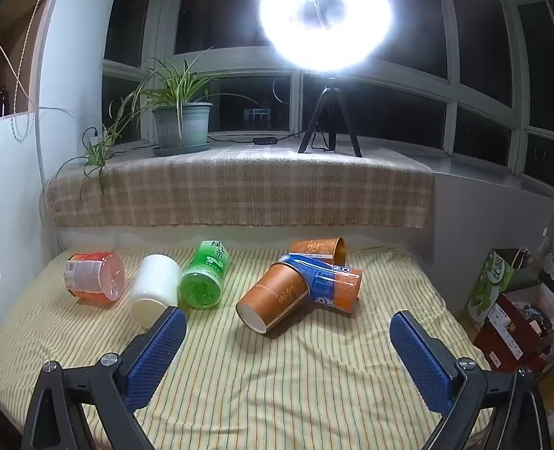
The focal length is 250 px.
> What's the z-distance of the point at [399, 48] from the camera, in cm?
Around 90.6 cm
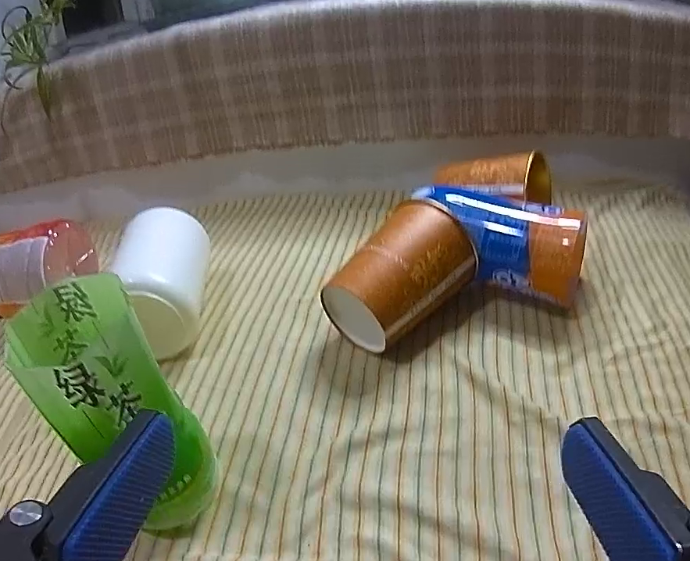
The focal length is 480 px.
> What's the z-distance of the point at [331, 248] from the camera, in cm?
Around 41.5 cm
